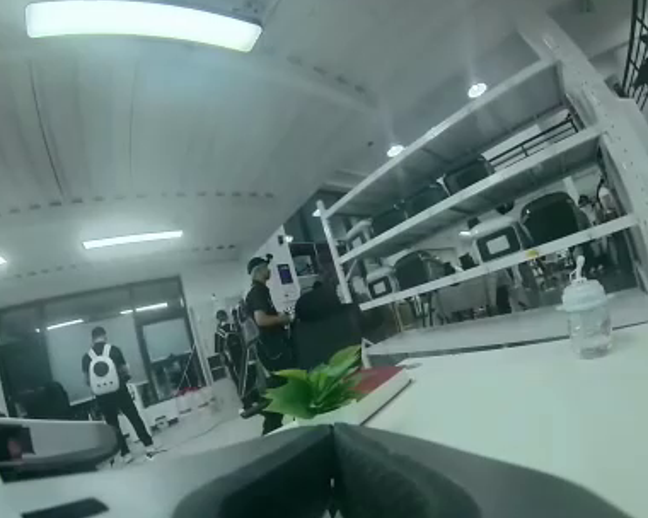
I need to know: is the plant seen at [319, 384] nearer the camera than the surface at [287, 172] is?
A) Yes
B) No
A) Yes
Please report the distance between the lens and the surface at [253, 125].
A) 2.32 m
B) 1.34 m
A) 2.32 m
How much distance lies between the plant seen at [319, 384] and the surface at [253, 125], point to point?
A) 1.16 m
B) 2.53 m
B) 2.53 m
If you measured from the camera, would the surface at [410, 72] or the surface at [503, 234] be closer?
A) the surface at [503, 234]
B) the surface at [410, 72]
A) the surface at [503, 234]
